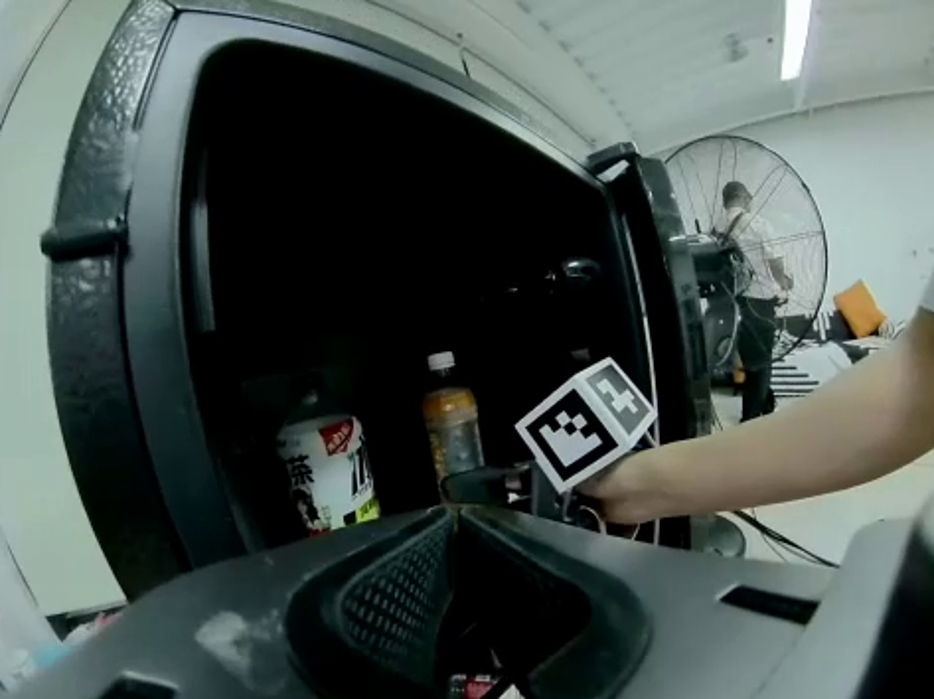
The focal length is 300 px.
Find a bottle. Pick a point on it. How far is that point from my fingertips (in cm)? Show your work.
Where the fingertips would meet: pixel (465, 499), depth ~ 11.0 cm
Bottle: pixel (449, 407), depth ~ 31.3 cm
Ahead = object depth - fingertip depth = 31.3 - 11.0 = 20.3 cm
Right of the fingertips ~ -0.3 cm
Down from the fingertips ~ -0.5 cm
Distance = sqrt(ahead**2 + right**2 + down**2) = sqrt(20.3**2 + (-0.3)**2 + (-0.5)**2) = 20.3 cm
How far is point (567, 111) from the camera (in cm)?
175.8
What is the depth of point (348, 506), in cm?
24.0
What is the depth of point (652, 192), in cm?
22.8
